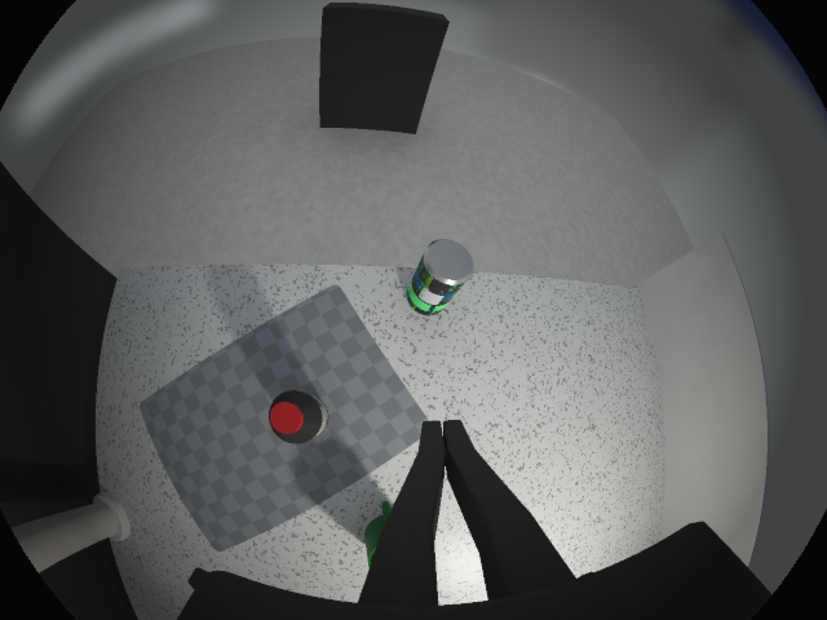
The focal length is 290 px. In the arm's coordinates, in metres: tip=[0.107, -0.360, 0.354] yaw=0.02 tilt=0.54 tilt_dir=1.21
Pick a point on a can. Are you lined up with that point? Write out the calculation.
Can: at (438, 277)
Spot straight below the gripper: (379, 419)
Error right in the picture: about 0.056 m
Error up in the picture: about 0.164 m
Picture right, in the arm's axes = (cos(yaw), sin(yaw)) = (cos(0.02), sin(0.02)) = (1.000, 0.020)
Picture up, in the arm's axes = (-sin(yaw), cos(yaw)) = (-0.020, 1.000)
Move = error right * picture right + error up * picture up = 0.056 * (1.000, 0.020) + 0.164 * (-0.020, 1.000) = (0.053, 0.165) m
Target = tip + move = (0.107, -0.360) + (0.053, 0.165) = (0.160, -0.195) m
Distance to move = sqrt(0.053^2 + 0.165^2) = 0.173 m
Lined up (within 0.02 m)? 0.173 >= 0.02, so no
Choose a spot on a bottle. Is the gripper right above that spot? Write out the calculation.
Bottle: at (292, 416)
Spot straight below the gripper: (379, 419)
Error right in the picture: about -0.094 m
Error up in the picture: about 0.003 m
Picture right, in the arm's axes = (cos(yaw), sin(yaw)) = (cos(0.02), sin(0.02)) = (1.000, 0.020)
Picture up, in the arm's axes = (-sin(yaw), cos(yaw)) = (-0.020, 1.000)
Move = error right * picture right + error up * picture up = -0.094 * (1.000, 0.020) + 0.003 * (-0.020, 1.000) = (-0.094, 0.001) m
Target = tip + move = (0.107, -0.360) + (-0.094, 0.001) = (0.013, -0.359) m
Distance to move = sqrt((-0.094)^2 + 0.001^2) = 0.094 m
Lined up (within 0.02 m)? 0.094 >= 0.02, so no
